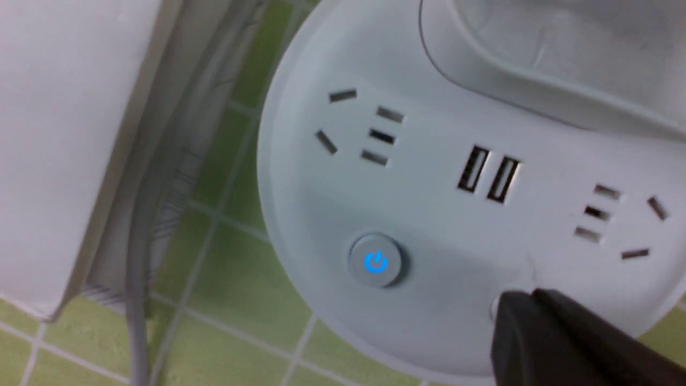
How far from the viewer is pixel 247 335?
0.605 feet

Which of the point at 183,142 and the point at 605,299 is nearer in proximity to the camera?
the point at 605,299

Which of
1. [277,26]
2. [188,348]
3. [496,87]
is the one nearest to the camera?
[496,87]

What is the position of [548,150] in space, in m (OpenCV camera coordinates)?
(0.053, -0.014, 0.133)

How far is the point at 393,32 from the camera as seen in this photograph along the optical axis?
0.131m

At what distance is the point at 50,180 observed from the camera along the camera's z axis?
13.8 cm

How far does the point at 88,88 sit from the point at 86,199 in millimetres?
31

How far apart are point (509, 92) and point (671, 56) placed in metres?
0.044

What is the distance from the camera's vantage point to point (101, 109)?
0.133 meters

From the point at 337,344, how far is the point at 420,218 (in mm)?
70

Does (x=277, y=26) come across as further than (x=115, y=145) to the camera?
Yes

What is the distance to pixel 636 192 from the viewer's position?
0.437 ft

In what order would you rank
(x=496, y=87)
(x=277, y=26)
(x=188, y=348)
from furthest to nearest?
1. (x=188, y=348)
2. (x=277, y=26)
3. (x=496, y=87)

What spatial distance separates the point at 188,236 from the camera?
0.179m

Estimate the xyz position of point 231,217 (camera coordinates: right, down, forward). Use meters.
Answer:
(-0.044, 0.006, 0.176)

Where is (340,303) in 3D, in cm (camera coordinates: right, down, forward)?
(-0.4, 3.1, 14.7)

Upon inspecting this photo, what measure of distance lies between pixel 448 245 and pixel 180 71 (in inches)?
3.98

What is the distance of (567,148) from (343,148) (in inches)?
2.41

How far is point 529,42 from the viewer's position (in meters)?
0.131

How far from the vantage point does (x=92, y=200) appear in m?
0.138

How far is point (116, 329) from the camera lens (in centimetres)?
18.9

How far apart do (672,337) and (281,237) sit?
0.142 m

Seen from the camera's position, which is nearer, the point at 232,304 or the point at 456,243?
the point at 456,243
